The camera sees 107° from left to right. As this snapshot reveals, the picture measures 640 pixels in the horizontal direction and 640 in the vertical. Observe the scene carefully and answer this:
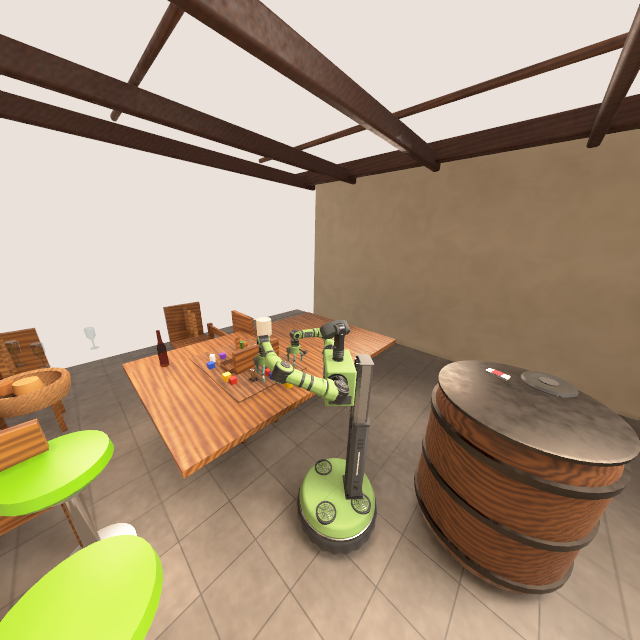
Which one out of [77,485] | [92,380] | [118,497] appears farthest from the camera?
[92,380]

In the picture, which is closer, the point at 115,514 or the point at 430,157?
the point at 115,514

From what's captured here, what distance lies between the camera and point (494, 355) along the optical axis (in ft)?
11.951

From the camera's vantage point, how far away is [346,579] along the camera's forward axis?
142.2 centimetres

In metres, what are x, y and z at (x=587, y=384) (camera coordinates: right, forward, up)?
(3.437, 3.022, -0.829)

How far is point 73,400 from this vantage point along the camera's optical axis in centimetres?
287.0

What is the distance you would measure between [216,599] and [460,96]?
13.518 feet

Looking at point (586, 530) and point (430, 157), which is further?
point (430, 157)

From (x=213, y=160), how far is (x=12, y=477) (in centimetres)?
372.3

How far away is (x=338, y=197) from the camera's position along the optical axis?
16.081ft

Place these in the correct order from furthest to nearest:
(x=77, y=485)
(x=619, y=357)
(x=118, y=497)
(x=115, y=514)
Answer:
(x=619, y=357), (x=118, y=497), (x=115, y=514), (x=77, y=485)

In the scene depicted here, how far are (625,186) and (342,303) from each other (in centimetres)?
415.2

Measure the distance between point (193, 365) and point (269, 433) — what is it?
3.415ft

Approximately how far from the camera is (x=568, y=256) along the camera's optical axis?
2.887 m

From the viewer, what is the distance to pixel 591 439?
1.112 metres

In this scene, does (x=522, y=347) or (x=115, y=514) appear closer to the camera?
(x=115, y=514)

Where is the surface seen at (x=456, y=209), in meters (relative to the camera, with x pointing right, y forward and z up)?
(2.065, 3.557, 1.671)

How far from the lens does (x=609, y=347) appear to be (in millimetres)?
2825

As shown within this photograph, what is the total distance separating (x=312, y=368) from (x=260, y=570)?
53.58 inches

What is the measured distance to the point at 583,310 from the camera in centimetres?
290.2

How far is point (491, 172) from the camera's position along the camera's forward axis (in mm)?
3195

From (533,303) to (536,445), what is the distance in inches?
117.23

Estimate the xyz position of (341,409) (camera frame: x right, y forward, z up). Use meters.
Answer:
(0.260, 2.845, -1.083)
